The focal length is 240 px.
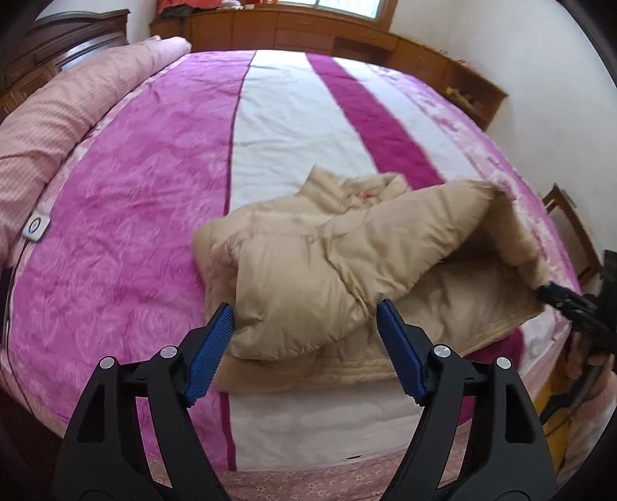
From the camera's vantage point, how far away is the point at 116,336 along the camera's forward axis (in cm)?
19.4

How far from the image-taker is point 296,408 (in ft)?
0.63

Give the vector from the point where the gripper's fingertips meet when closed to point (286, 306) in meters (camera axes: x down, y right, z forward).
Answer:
(0.002, -0.011, 0.011)

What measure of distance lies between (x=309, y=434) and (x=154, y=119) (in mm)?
707

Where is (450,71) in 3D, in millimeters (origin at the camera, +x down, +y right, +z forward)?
(-1636, 1348, 1408)

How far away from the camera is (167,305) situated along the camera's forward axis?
0.766 ft

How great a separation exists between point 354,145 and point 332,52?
194.5cm

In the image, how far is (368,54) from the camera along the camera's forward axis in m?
1.64

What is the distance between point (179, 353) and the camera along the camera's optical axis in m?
0.07

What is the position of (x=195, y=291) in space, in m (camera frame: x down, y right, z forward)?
(0.052, -0.129, 0.251)

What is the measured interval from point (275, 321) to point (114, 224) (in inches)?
12.90

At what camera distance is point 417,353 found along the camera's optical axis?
0.232 ft

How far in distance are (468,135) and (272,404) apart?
1081 mm

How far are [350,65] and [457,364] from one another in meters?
1.46

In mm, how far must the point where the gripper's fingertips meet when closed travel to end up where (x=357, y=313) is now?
38

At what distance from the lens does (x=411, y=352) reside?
0.240 feet

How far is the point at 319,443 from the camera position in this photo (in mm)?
175

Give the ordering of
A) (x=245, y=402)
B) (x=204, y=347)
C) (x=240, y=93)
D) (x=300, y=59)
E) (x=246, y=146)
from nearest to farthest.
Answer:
(x=204, y=347) → (x=245, y=402) → (x=246, y=146) → (x=240, y=93) → (x=300, y=59)

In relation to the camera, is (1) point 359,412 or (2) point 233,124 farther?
(2) point 233,124

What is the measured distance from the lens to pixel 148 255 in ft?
0.88

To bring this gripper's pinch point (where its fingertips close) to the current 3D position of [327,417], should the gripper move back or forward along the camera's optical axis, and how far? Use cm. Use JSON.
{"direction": "forward", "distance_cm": 6.2}

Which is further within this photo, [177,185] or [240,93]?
[240,93]

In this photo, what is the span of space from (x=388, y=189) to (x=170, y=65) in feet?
4.26

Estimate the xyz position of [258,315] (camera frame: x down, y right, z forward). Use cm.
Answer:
(4.4, -3.0, 14.3)

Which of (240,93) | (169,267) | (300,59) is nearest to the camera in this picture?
(169,267)

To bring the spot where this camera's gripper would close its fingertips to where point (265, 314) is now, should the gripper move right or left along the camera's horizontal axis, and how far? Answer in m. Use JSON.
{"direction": "left", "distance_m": 0.025}

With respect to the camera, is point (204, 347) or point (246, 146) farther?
point (246, 146)
